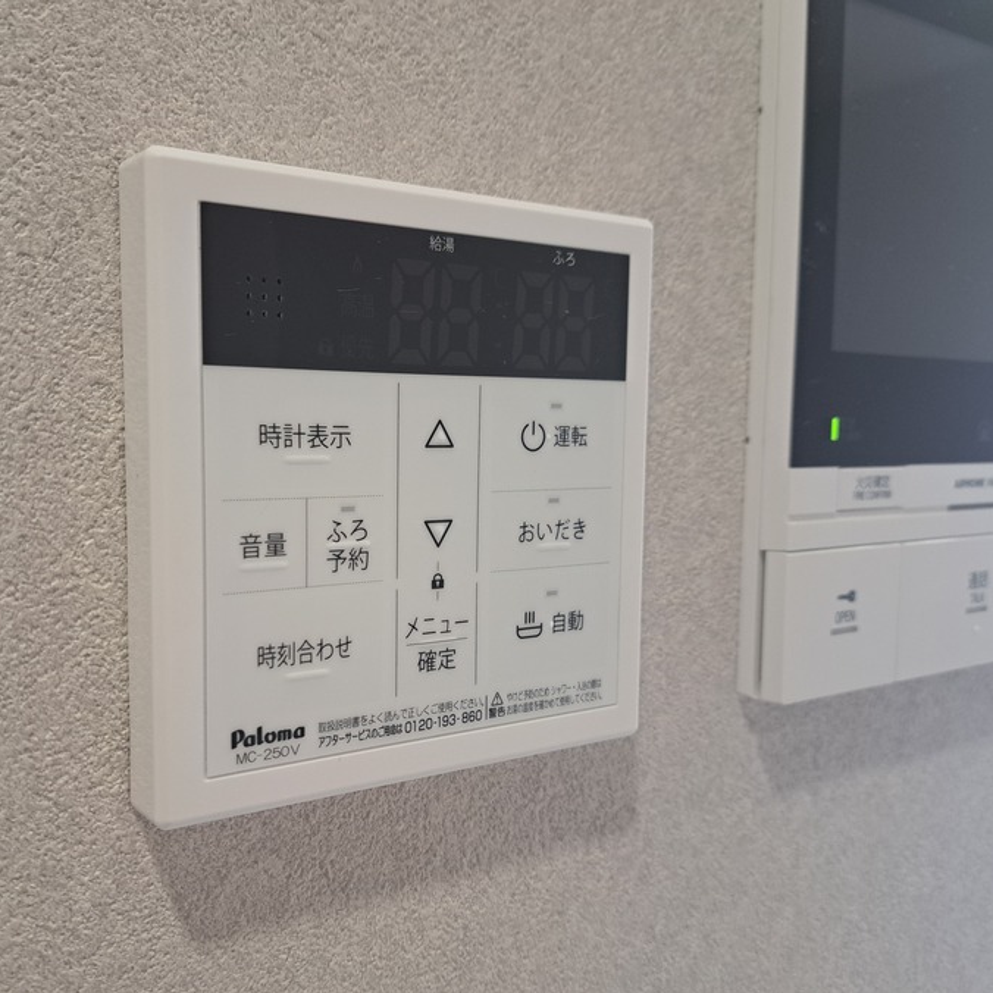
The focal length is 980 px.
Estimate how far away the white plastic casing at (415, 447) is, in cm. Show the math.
Edges: (223, 155), (223, 820)
Actual size: about 13.9 cm
Size in pixels = 820 - 155 = 665 px
Depth = focal length * actual size / size in pixels = 980 * 13.9 / 665 = 20.5 cm
